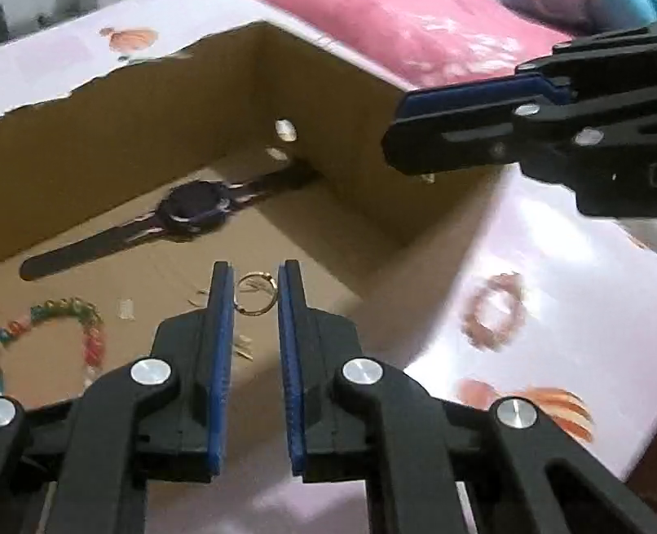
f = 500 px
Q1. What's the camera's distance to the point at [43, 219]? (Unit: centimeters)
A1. Approximately 30.2 centimeters.

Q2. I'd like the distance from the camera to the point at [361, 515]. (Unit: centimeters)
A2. Close to 23.4 centimeters.

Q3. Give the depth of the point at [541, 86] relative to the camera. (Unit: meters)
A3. Looks like 0.129 meters.

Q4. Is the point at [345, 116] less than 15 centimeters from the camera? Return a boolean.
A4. false

